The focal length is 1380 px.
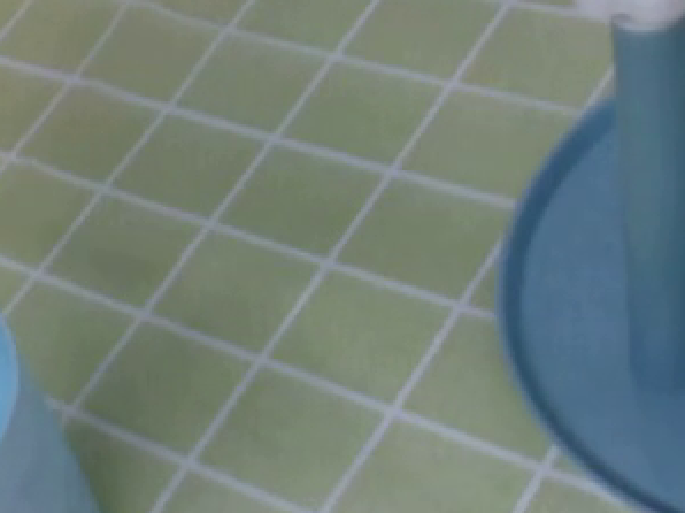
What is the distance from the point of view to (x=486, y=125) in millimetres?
479

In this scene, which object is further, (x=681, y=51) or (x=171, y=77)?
(x=171, y=77)

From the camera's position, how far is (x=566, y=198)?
1.452 ft

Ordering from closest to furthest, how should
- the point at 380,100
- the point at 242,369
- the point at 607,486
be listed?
the point at 607,486 → the point at 242,369 → the point at 380,100

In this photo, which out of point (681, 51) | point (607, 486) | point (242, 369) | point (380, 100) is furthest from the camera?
point (380, 100)

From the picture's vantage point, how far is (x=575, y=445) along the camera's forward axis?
38.4 centimetres

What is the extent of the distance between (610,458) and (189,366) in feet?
0.449

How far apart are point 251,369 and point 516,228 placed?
0.092 metres

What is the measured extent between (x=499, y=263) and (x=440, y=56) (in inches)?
4.37

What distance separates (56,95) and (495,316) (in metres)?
0.215

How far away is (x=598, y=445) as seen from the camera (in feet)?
1.260

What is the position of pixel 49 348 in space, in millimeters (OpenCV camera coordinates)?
(-98, 31, 460)

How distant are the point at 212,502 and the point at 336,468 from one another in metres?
0.038

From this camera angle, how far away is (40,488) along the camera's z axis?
355 millimetres

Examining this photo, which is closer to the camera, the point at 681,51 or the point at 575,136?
the point at 681,51

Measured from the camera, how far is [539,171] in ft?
1.456

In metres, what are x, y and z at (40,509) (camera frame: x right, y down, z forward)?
(-0.079, 0.066, 0.356)

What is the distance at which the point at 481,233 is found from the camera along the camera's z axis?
1.470ft

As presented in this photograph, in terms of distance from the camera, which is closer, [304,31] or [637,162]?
[637,162]

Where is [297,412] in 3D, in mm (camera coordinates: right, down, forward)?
(-13, 47, 419)

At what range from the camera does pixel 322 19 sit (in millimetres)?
535

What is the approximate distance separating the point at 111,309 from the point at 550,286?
0.147 meters

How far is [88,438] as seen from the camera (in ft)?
1.416
